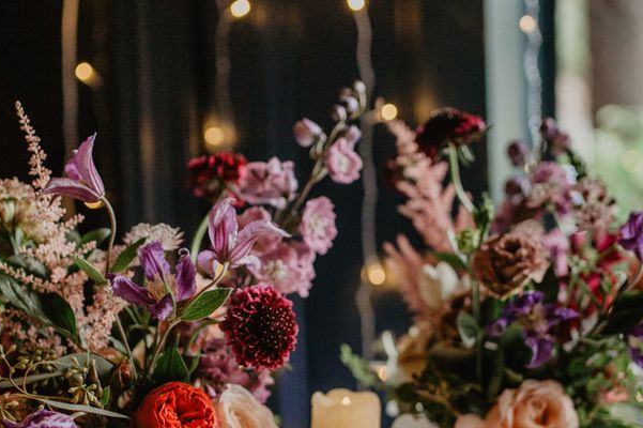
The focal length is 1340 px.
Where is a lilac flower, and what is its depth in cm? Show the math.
Pixel: (533, 324)
Opposite edges: (503, 308), (555, 335)
Span in the image = sqrt((555 - 503)^2 + (335 - 308)^2) = 59 px
Physical span ≈ 4.4 cm
Depth = focal length * physical span / span in the image = 1340 * 4.4 / 59 = 99.9 cm
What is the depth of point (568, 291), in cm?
103.9
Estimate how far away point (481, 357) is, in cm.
103.6
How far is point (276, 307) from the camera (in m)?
0.844
